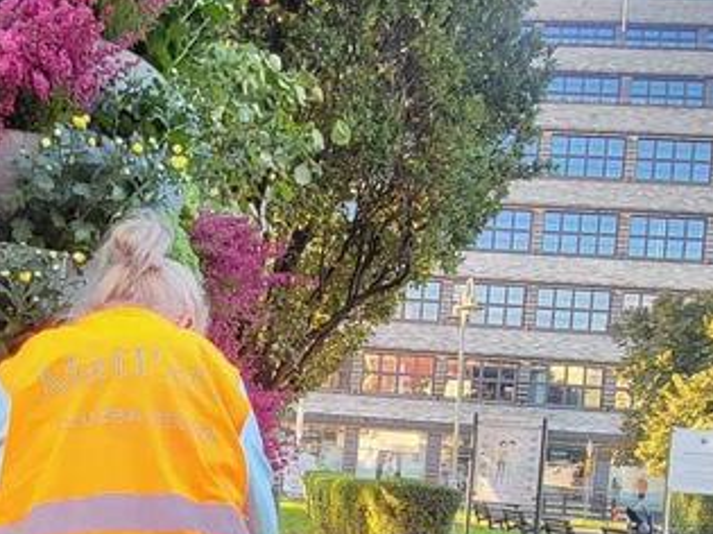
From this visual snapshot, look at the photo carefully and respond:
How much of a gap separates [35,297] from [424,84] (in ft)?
14.3

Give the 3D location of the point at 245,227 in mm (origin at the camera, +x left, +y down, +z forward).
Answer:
(344, -122, 3593)

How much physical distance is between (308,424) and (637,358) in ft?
55.6

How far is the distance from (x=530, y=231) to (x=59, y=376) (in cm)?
5328

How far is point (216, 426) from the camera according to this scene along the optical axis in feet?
6.57

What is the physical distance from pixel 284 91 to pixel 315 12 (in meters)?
1.97

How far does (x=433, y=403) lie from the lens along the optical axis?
5361 centimetres

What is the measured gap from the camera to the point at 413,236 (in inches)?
297

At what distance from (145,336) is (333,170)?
526cm

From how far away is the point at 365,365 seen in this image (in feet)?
178

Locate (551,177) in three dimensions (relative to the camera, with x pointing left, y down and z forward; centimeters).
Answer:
(-845, -400, 5445)

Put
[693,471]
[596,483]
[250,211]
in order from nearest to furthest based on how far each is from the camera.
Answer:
1. [250,211]
2. [693,471]
3. [596,483]

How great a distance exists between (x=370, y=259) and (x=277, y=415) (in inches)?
149

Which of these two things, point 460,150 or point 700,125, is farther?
point 700,125

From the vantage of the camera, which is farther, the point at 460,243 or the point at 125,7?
the point at 460,243

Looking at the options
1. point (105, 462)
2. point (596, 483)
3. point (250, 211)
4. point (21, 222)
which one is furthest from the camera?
point (596, 483)

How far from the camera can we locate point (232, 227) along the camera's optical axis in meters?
3.54

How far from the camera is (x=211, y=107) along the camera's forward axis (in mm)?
3886

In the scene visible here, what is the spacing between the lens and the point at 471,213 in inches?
301

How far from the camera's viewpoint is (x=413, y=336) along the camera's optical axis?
53847 mm

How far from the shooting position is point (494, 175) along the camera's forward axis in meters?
7.81

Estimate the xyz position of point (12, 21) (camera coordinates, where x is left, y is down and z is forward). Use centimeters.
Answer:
(92, -66, 303)

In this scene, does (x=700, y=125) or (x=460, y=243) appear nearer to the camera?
(x=460, y=243)
